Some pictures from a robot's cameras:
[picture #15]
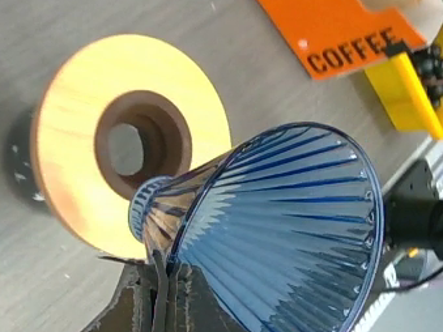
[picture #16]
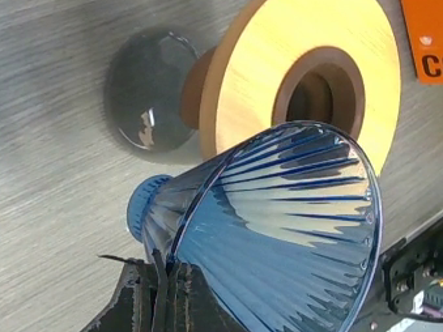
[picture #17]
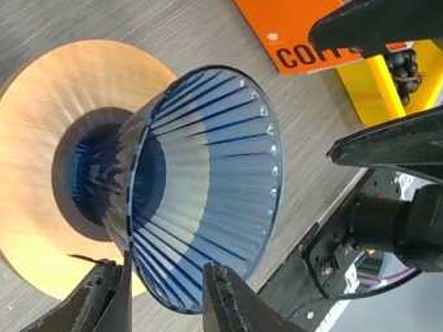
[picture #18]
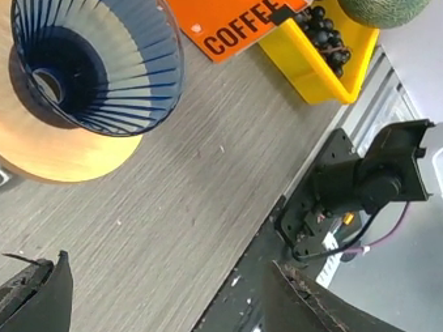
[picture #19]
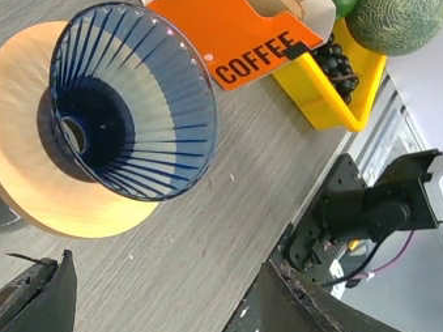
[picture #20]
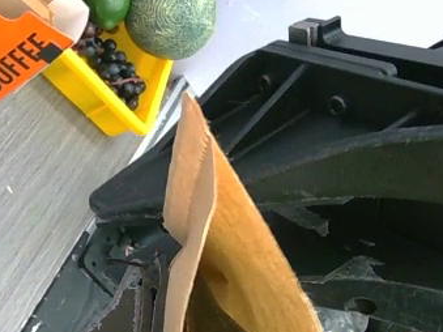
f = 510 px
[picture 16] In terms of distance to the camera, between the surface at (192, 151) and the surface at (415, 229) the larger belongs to the surface at (415, 229).
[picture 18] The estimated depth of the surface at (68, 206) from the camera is 42.5 centimetres.
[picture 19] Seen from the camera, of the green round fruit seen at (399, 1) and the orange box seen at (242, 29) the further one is the green round fruit.
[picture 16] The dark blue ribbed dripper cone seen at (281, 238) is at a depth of 19.2 centimetres.
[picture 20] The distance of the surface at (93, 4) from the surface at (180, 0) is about 10.4 centimetres.
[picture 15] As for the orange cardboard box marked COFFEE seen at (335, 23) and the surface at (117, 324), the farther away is the orange cardboard box marked COFFEE seen at (335, 23).
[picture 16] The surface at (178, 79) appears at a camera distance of 35.5 centimetres.
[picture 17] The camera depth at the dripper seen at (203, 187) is 23.8 centimetres.
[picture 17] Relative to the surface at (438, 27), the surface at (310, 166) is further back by 32.9 centimetres.
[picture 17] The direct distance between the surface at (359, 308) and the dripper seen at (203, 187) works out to 49.2 centimetres.
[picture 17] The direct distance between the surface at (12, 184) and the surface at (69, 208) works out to 2.8 centimetres.
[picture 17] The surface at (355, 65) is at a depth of 56.5 centimetres.
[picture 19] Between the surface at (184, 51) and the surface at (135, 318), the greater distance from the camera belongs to the surface at (135, 318).
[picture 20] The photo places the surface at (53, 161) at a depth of 56.8 centimetres.
